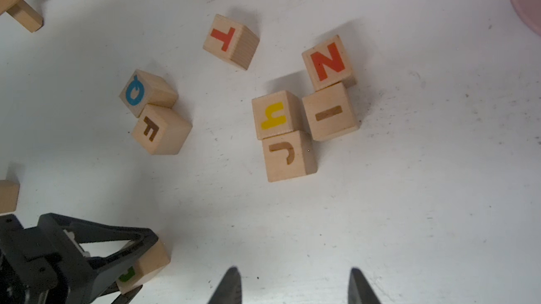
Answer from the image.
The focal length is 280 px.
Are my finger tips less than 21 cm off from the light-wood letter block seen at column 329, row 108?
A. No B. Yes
B. Yes
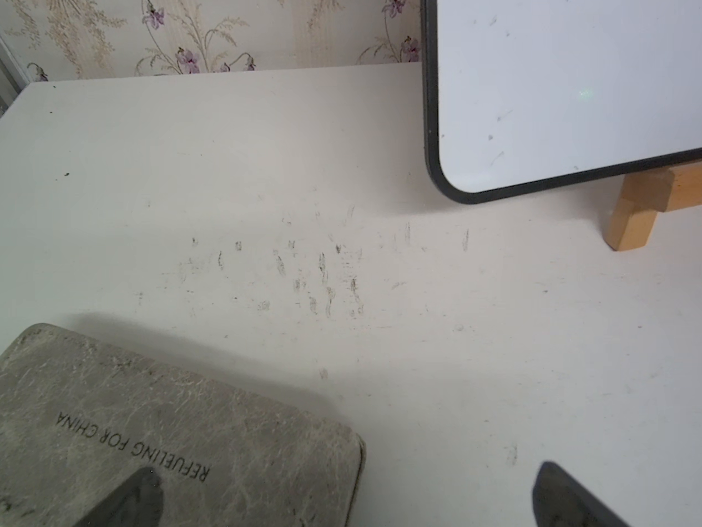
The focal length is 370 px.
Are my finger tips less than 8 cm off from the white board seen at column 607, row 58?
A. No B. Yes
A. No
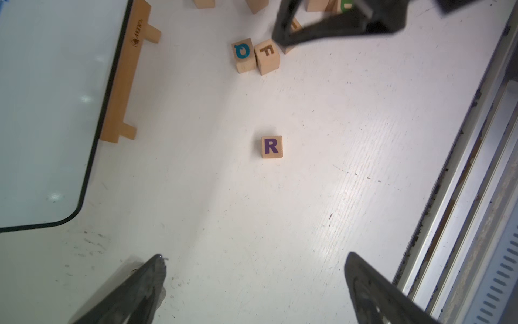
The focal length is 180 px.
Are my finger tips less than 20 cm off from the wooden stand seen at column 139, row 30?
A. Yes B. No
B. No
